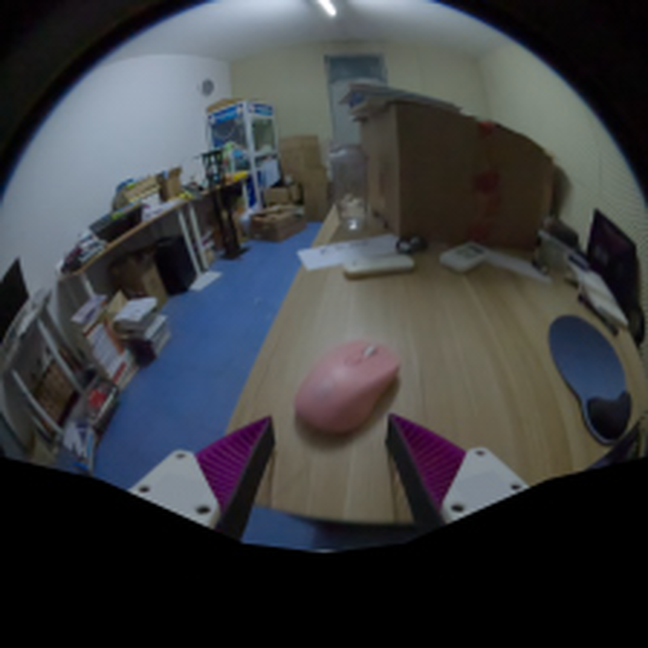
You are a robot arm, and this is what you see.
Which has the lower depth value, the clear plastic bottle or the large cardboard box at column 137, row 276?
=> clear plastic bottle
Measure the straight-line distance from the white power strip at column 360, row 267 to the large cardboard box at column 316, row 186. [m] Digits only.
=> 3.012
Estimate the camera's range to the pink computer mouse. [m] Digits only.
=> 0.201
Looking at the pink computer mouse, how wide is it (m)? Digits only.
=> 0.061
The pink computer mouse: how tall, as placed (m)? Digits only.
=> 0.034
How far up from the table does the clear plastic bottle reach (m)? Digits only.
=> 0.201
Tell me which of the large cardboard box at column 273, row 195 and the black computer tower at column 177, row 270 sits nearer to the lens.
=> black computer tower
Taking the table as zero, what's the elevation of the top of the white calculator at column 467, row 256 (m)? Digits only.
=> 0.020
